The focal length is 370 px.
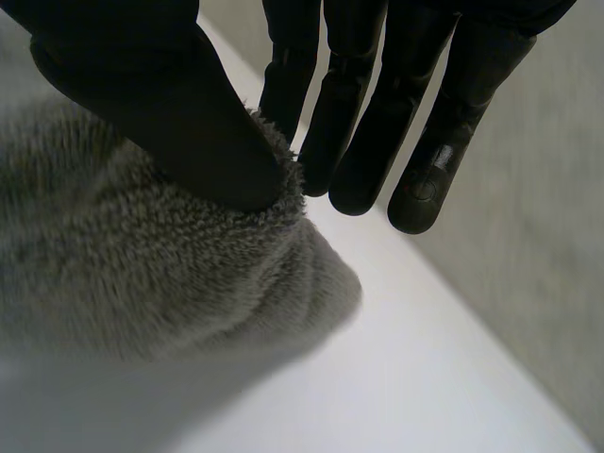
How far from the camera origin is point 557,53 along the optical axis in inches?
20.56

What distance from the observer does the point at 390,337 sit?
1.393 feet

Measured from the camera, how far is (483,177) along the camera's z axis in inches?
23.02

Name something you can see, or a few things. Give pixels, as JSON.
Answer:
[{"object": "towel", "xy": [142, 265]}]

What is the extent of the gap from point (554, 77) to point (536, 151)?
0.105m

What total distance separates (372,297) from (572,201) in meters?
0.341

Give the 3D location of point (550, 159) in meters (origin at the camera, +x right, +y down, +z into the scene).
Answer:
(0.370, -0.093, 0.540)

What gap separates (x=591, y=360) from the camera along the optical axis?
54.7 cm

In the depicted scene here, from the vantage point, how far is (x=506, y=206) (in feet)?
1.885

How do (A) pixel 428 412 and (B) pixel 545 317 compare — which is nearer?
(A) pixel 428 412

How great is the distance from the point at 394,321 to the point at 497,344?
260 millimetres

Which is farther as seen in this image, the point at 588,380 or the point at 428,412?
the point at 588,380

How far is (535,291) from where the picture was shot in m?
0.569

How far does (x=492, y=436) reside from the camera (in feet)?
1.387

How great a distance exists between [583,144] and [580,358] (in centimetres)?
31.6

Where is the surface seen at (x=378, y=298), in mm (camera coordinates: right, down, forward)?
(99, 93, 459)

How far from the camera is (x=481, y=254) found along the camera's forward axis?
598 mm
